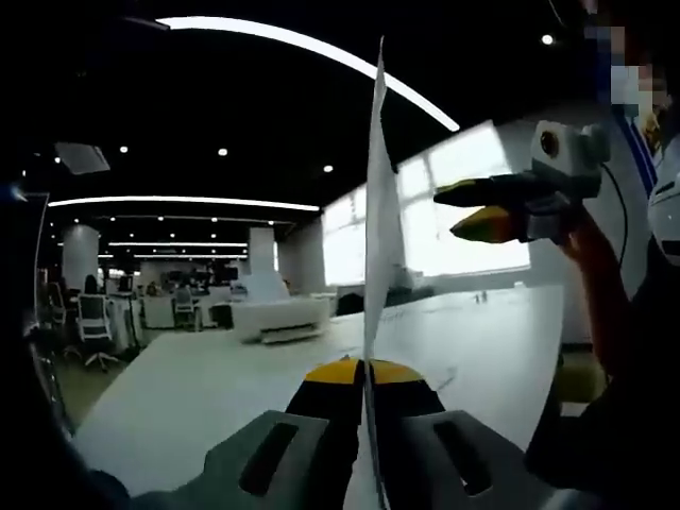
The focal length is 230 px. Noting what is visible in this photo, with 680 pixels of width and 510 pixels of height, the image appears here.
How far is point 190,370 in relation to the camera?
1.327ft

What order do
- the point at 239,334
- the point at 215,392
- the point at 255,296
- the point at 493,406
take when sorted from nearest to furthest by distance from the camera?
the point at 493,406
the point at 215,392
the point at 239,334
the point at 255,296

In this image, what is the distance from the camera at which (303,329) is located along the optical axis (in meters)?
0.926

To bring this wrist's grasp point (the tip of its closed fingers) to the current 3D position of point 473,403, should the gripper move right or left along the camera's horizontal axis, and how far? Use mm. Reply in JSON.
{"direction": "right", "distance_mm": 184}

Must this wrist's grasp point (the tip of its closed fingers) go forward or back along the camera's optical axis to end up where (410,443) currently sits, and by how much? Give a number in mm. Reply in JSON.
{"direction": "back", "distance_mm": 74}

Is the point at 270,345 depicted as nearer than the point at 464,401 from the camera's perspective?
No

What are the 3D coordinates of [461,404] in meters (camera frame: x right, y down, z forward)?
(0.163, 0.239, 0.272)

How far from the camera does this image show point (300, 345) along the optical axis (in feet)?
2.359

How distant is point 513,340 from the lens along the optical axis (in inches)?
18.87

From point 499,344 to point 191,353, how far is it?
0.945 metres

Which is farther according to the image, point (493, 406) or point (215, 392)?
point (215, 392)

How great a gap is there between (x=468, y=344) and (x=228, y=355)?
72.8 cm

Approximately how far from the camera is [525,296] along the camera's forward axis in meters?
1.041

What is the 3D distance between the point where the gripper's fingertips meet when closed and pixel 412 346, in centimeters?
56.5

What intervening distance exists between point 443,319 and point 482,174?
79.31 inches

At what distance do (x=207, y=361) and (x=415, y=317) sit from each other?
36.57 inches

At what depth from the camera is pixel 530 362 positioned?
0.327m

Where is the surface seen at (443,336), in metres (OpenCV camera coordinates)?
(0.276, 0.269, 0.669)

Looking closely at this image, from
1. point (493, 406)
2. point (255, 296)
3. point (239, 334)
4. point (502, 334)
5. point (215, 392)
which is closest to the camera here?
point (493, 406)

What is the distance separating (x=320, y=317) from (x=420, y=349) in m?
0.522

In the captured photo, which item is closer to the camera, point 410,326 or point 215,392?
point 215,392

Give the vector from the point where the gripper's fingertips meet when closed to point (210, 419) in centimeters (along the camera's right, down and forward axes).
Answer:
(-24.3, 22.0, 10.5)

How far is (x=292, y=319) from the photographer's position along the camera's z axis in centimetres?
90.4

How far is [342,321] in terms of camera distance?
1.154 metres

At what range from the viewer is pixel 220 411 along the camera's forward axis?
0.854ft

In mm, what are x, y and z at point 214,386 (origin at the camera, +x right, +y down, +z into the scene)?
(-322, 289, 351)

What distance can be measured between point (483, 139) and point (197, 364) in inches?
119.81
